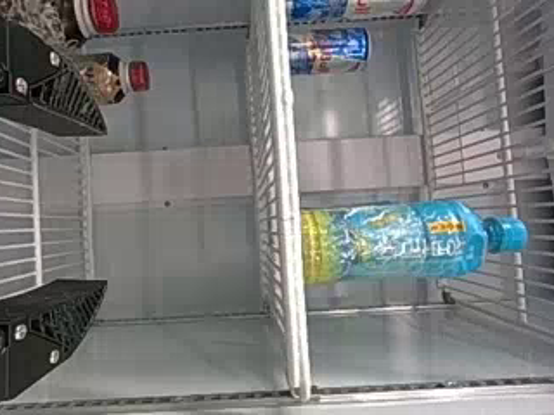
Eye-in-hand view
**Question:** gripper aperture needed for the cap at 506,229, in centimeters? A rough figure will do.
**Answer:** 3 cm

